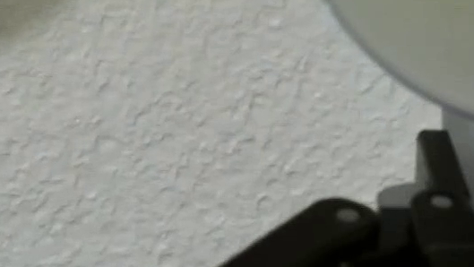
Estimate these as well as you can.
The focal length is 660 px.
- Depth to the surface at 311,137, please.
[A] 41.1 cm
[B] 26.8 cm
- B
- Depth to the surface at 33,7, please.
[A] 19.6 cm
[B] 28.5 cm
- B
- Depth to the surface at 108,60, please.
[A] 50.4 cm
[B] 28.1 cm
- B
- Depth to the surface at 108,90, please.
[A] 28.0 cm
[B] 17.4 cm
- A
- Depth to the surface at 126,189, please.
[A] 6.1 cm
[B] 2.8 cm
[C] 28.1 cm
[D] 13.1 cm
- C
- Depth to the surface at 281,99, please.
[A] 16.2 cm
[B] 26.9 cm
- B
